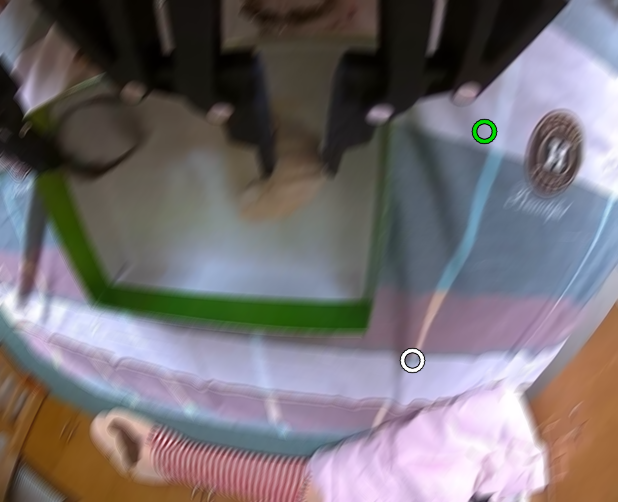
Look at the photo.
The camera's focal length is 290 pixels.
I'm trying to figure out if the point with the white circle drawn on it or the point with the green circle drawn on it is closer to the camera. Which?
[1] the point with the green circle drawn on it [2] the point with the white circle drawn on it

[1] the point with the green circle drawn on it

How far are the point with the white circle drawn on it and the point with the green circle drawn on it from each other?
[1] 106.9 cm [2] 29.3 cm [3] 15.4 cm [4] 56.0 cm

[2] 29.3 cm

